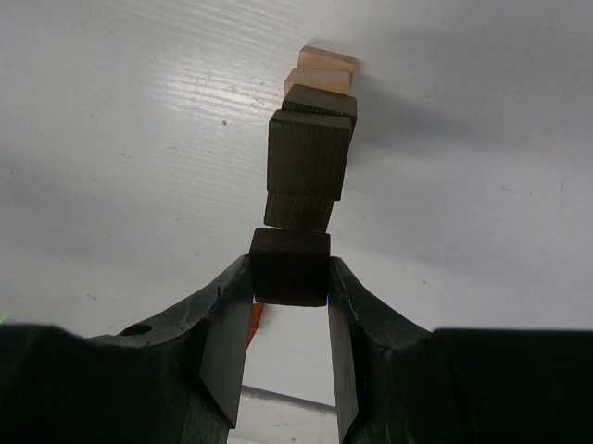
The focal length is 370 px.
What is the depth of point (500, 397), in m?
0.03
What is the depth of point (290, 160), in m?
0.14
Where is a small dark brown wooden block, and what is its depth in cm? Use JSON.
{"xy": [289, 259], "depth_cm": 13.8}
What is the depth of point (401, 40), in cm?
18.8
